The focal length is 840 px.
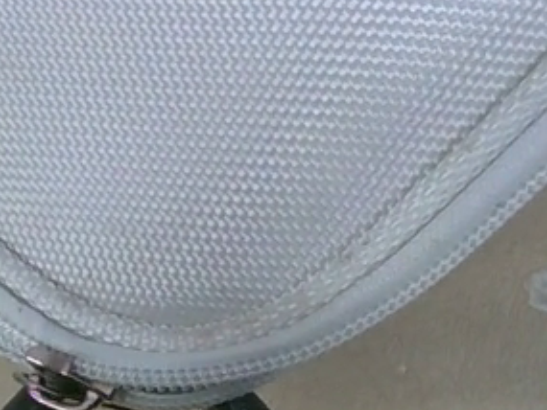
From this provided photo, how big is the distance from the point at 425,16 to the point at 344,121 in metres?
0.02

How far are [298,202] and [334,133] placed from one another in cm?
1.0

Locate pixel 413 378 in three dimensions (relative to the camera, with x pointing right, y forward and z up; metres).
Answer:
(0.033, 0.207, -0.042)

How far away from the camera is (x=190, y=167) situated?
115 mm

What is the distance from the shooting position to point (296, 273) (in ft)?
0.38

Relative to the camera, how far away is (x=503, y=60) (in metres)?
0.12

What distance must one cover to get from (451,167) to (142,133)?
0.04 metres

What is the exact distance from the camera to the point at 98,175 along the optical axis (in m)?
0.12

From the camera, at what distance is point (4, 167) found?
4.60 inches

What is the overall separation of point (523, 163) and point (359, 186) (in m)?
0.02

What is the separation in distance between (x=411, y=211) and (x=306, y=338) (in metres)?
0.02

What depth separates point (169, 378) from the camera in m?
0.12

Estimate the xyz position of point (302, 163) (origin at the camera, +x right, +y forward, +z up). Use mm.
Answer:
(3, 115, 5)

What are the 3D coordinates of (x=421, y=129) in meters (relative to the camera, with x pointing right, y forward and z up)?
(0.019, 0.116, 0.010)

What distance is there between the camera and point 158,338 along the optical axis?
116 mm

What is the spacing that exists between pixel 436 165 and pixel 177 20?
0.131 feet

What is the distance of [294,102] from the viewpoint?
11.5 cm

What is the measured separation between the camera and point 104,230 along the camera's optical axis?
116 mm
